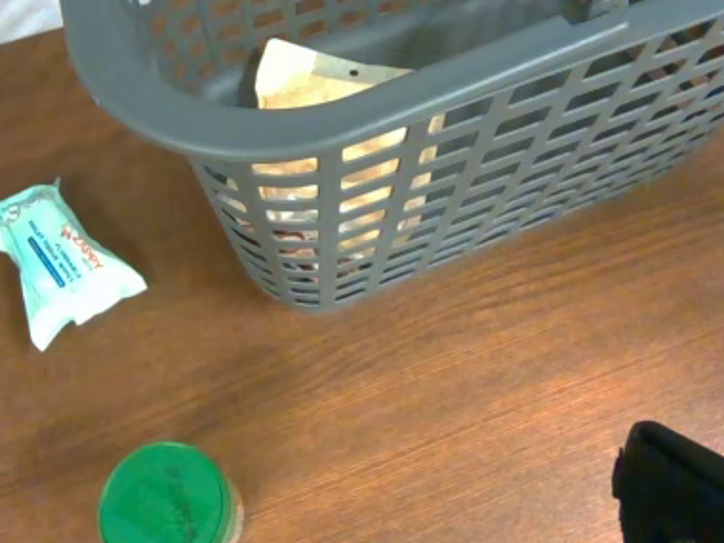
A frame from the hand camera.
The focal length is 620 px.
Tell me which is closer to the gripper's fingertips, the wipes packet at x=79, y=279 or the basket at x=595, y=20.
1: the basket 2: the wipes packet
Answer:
1: the basket
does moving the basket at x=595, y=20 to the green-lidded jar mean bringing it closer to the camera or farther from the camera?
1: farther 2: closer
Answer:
1: farther
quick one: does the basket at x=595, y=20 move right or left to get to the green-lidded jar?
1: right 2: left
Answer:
2: left
